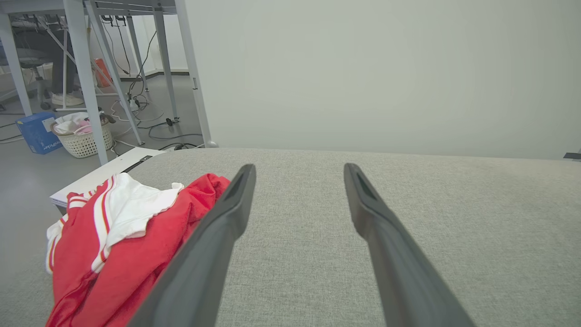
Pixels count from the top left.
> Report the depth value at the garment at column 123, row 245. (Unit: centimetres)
Around 20.7 centimetres.
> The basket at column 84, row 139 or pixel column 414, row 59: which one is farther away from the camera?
The basket at column 84, row 139.
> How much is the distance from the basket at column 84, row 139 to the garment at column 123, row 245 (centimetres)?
Around 125.5 centimetres.
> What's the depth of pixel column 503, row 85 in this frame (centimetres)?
Around 54.7 centimetres.
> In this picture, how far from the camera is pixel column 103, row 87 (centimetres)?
Around 237.0 centimetres.
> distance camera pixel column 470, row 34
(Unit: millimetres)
Around 499 millimetres.
